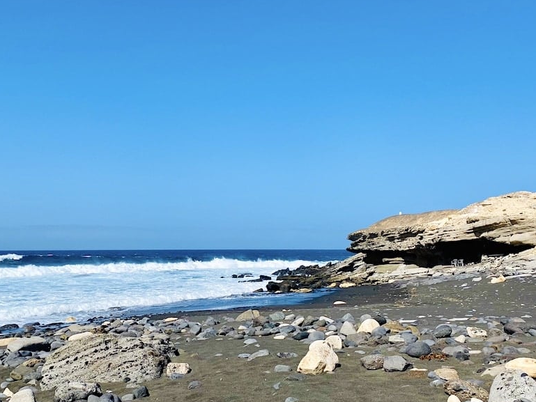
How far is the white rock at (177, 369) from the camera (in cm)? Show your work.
Edges: (165, 370), (190, 368)
Actual size ≈ 37.3 cm
Apparent size = √((190 - 165)² + (370 - 368)²) = 25 px
Focal length ≈ 500 px
Depth = focal length · actual size / apparent size = 500 · 37.3 / 25 = 746.0 cm
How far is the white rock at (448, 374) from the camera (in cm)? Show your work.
Edges: (434, 371), (459, 376)
Actual size ≈ 29.4 cm
Apparent size = √((459 - 434)² + (376 - 371)²) = 25 px
Depth = focal length · actual size / apparent size = 500 · 29.4 / 25 = 588.0 cm
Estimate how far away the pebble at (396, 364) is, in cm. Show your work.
Edges: (382, 363), (410, 363)
Actual size ≈ 35.5 cm
Apparent size = 410 - 382 = 28 px
Depth = focal length · actual size / apparent size = 500 · 35.5 / 28 = 633.9 cm
